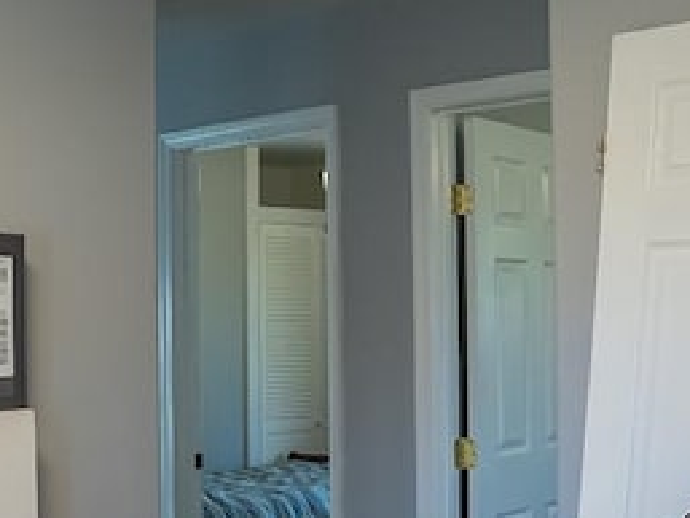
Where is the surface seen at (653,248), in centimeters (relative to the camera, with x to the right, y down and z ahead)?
(60, -2, 266)

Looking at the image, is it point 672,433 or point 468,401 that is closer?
point 672,433

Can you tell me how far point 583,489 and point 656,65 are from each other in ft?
2.83

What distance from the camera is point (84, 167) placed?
327 cm

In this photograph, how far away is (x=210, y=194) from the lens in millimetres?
7899

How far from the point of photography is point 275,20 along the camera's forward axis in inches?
187

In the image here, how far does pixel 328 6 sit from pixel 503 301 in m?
1.16

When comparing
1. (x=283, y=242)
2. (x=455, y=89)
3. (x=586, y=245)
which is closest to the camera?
(x=586, y=245)

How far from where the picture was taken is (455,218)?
4.35 meters

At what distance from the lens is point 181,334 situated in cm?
515

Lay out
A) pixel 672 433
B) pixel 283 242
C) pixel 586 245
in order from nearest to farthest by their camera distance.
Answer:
pixel 672 433 → pixel 586 245 → pixel 283 242

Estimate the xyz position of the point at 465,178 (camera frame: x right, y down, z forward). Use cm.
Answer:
(39, -26, 437)

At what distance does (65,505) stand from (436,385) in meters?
1.48

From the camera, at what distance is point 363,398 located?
14.7ft

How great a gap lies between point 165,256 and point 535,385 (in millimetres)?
1514

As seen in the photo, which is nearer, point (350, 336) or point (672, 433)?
point (672, 433)

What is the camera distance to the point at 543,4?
405 cm

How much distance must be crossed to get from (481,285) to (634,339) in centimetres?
177

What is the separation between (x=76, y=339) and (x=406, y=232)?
1.46m

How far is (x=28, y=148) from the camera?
3.16 metres

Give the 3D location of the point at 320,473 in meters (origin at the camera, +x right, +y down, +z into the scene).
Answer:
(-0.13, 1.18, 7.29)

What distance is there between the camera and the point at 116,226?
332 cm

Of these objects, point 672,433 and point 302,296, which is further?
point 302,296
